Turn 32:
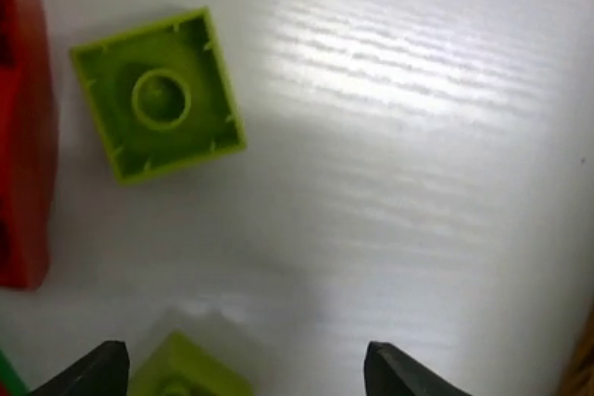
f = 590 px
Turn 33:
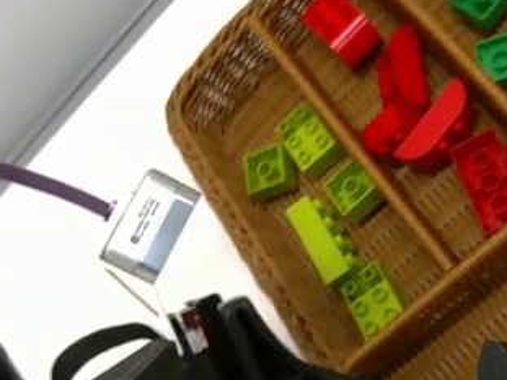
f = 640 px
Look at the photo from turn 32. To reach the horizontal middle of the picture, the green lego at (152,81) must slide right.
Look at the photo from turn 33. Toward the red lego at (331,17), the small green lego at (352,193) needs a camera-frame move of 1.5 cm left, 12.9 cm up and 2.0 cm forward.
